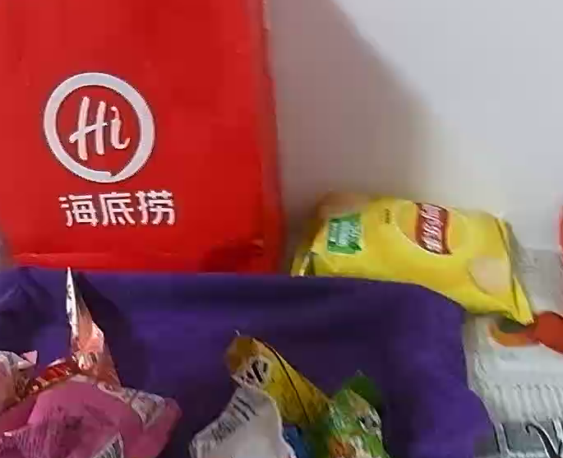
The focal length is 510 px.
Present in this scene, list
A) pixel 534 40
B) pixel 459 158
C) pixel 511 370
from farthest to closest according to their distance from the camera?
pixel 459 158, pixel 534 40, pixel 511 370

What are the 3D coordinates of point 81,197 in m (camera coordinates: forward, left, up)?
(0.367, 0.150, 0.029)

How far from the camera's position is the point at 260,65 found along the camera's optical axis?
1.056ft

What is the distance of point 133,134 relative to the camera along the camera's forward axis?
1.098ft

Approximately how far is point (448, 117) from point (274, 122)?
0.148 m

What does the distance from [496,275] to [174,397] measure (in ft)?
0.859

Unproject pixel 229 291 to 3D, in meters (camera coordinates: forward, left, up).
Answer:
(0.375, 0.038, -0.046)

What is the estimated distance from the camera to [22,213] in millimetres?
379

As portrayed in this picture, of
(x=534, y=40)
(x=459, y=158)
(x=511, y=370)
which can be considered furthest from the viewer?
(x=459, y=158)

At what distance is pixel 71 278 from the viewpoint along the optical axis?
0.374 meters

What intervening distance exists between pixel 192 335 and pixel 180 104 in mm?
166

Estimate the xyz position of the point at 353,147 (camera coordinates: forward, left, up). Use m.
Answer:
(0.441, -0.062, 0.073)

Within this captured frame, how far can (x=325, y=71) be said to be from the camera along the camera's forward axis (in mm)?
408

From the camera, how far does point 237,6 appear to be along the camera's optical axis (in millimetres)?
279

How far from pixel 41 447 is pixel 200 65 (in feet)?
0.782

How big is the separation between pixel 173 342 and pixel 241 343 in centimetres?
10.4

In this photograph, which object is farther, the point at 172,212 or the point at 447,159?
the point at 447,159

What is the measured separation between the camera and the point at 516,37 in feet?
1.211

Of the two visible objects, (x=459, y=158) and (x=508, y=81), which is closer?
(x=508, y=81)

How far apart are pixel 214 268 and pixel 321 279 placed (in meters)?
0.081

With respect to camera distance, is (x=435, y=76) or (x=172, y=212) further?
(x=435, y=76)

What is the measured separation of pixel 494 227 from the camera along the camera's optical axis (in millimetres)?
422

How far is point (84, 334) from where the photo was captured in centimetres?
34.0
